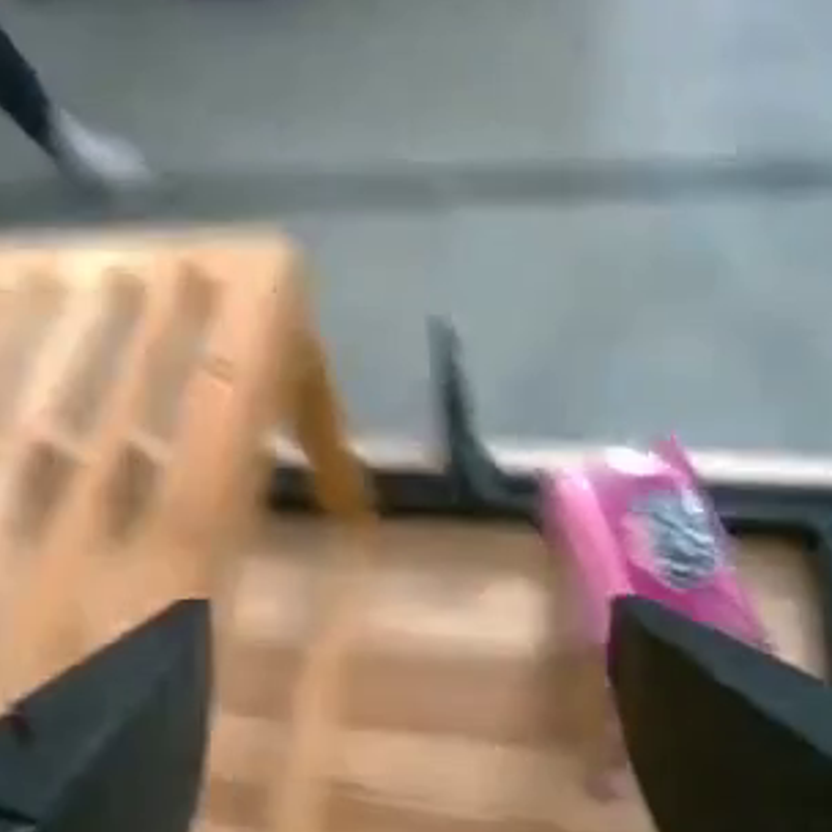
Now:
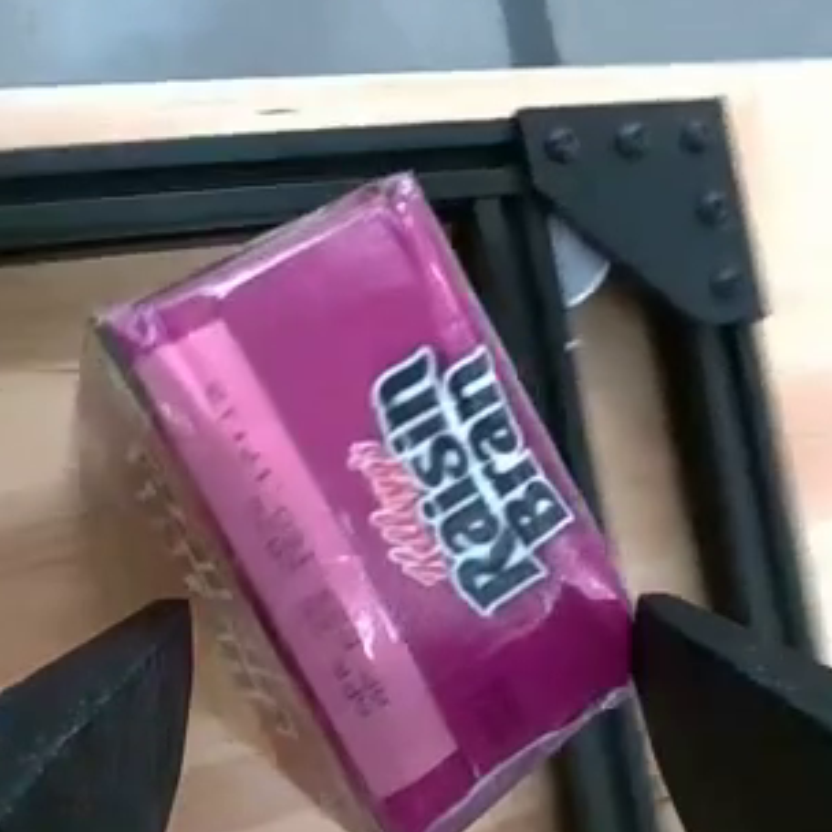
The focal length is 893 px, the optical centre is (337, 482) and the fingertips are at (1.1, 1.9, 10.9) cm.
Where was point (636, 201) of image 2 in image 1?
out of view
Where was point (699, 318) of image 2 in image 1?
out of view
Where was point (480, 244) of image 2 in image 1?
[823, 550]
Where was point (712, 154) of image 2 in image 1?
out of view
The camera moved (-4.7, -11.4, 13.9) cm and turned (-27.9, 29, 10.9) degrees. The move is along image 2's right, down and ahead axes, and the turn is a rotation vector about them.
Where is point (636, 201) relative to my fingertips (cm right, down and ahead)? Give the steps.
Same point in image 1: out of view, so can't triangulate
Depth by eye ≈ 23.8 cm
Right of the camera = (x − centre x) × depth / focal length = (636 − 337) × 23.8 / 893 = 8.0 cm
Down from the camera = (y − centre y) × depth / focal length = (201 − 482) × 23.8 / 893 = -7.5 cm
Offset = (right, down, depth) − fingertips = (8.0, -7.5, 23.8) − (1.1, 1.9, 10.9) = (6.9, -9.4, 12.9) cm
Between the fingers? no
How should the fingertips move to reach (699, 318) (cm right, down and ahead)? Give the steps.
Same point in image 1: out of view, so can't triangulate
Depth by eye ≈ 23.6 cm
Right of the camera = (x − centre x) × depth / focal length = (699 − 337) × 23.6 / 893 = 9.6 cm
Down from the camera = (y − centre y) × depth / focal length = (318 − 482) × 23.6 / 893 = -4.3 cm
Offset = (right, down, depth) − fingertips = (9.6, -4.3, 23.6) − (1.1, 1.9, 10.9) = (8.5, -6.2, 12.7) cm
Between the fingers? no
